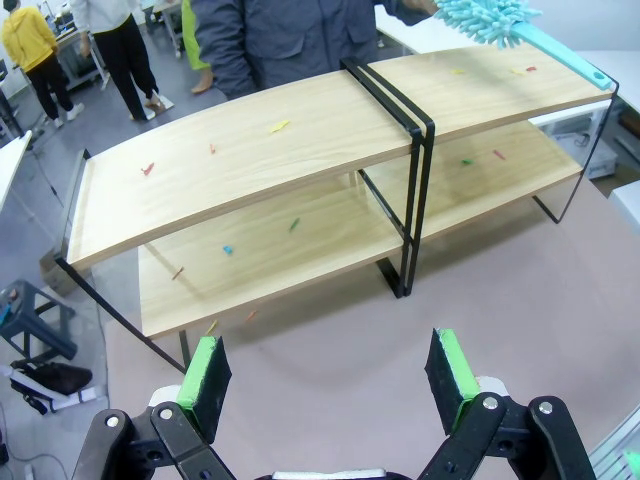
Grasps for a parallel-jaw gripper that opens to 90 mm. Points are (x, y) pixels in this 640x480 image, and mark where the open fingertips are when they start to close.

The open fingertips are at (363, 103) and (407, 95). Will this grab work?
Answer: Yes

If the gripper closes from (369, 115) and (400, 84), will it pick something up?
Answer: Yes

